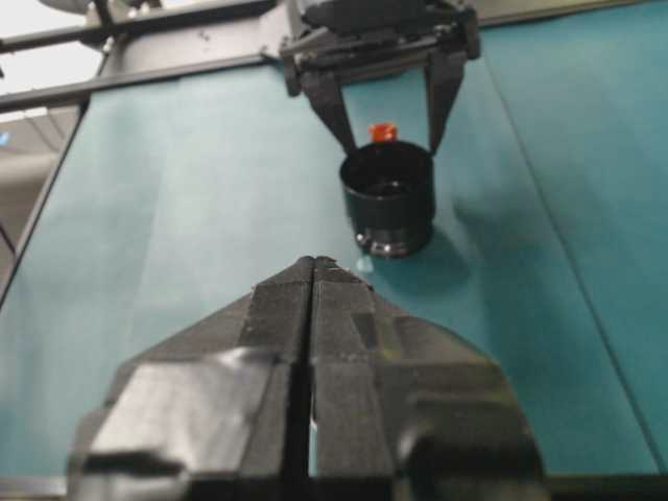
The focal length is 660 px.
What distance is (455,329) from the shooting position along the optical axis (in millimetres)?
446

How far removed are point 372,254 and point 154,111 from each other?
364mm

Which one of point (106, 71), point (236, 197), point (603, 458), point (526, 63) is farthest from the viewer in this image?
point (106, 71)

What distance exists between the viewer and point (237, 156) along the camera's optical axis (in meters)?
0.634

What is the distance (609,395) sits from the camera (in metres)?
0.394

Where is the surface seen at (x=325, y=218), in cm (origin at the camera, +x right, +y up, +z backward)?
(-1.9, 5.2, -54.9)

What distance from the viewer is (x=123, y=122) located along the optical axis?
715 mm

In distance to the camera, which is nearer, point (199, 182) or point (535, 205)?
point (535, 205)

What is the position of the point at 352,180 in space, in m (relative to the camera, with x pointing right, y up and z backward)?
(0.004, 0.075, -0.486)

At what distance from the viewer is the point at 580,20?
0.730m

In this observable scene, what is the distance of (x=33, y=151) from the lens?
1017mm

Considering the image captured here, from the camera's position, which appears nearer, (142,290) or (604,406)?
(604,406)

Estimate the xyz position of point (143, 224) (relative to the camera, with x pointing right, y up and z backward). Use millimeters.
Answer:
(-181, 50, -579)

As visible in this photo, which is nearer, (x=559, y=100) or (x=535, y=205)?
(x=535, y=205)

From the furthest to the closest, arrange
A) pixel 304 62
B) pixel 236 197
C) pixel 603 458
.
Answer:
pixel 236 197
pixel 304 62
pixel 603 458

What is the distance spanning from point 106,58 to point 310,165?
407mm

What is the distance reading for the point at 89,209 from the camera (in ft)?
1.996

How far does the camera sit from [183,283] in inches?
20.38

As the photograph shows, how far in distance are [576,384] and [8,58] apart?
0.866m

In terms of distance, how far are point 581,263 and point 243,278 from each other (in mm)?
254

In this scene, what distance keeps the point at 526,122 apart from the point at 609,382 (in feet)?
0.966

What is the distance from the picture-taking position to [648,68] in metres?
0.642

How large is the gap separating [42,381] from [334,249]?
0.237 meters
